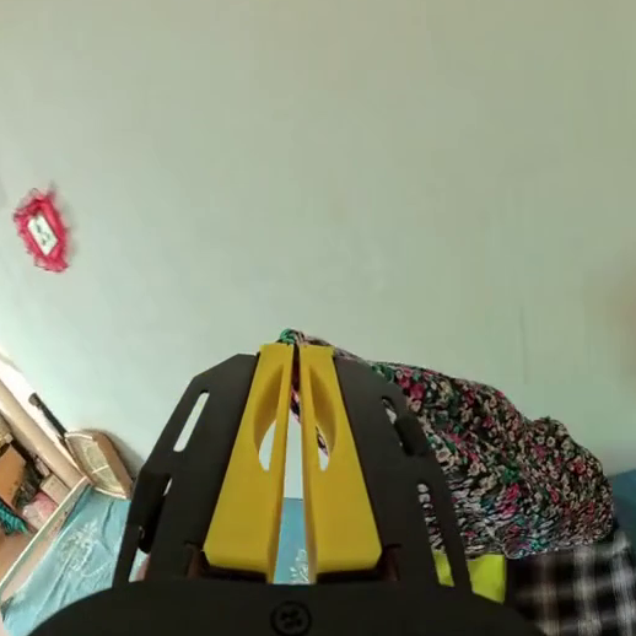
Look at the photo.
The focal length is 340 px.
range to point (x=198, y=325)	0.741 meters
real distance point (x=96, y=449) to point (x=62, y=308)	0.711 meters
closer to camera (point (x=43, y=561) vs point (x=236, y=167))	point (x=236, y=167)
depth reading for point (x=96, y=449)	1.236 meters
point (x=230, y=170) observed depth	0.544 meters
straight-line distance point (x=22, y=176) to point (x=230, y=170)	0.681 meters
dist point (x=43, y=561) to point (x=198, y=325)	1.579 meters
